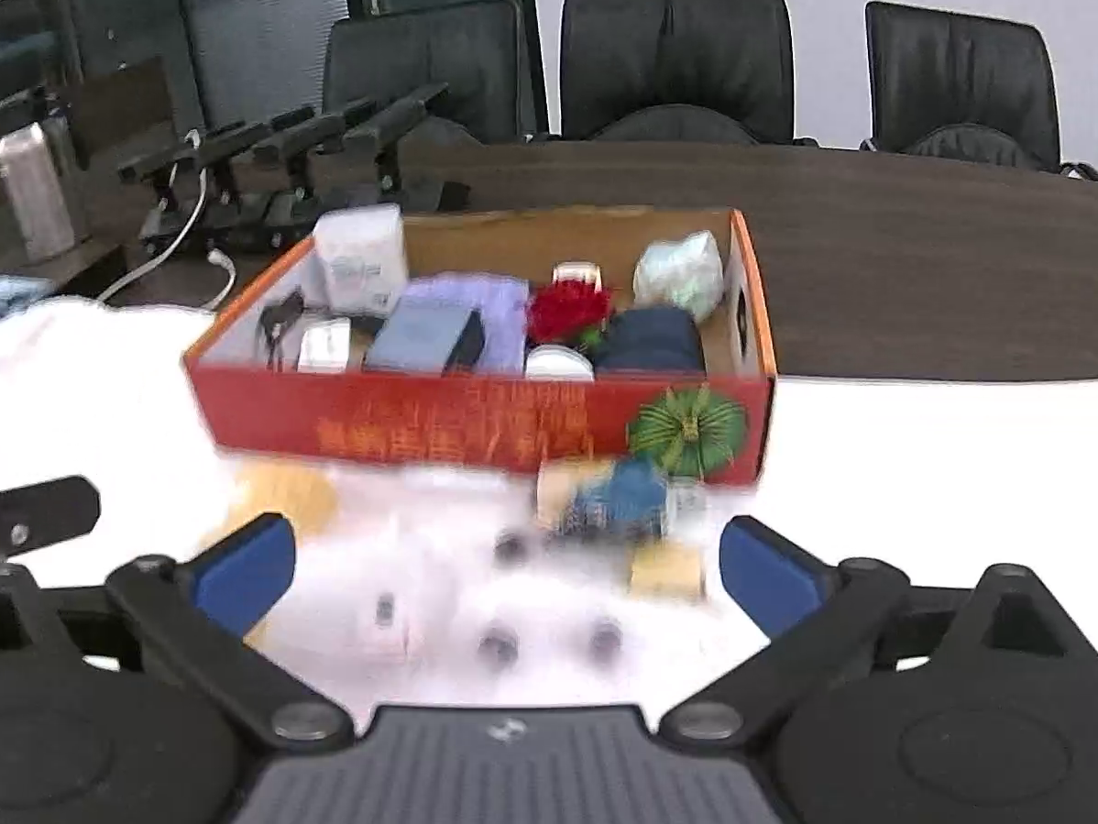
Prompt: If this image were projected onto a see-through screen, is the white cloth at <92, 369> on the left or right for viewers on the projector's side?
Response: left

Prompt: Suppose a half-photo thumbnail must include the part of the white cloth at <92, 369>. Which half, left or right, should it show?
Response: left

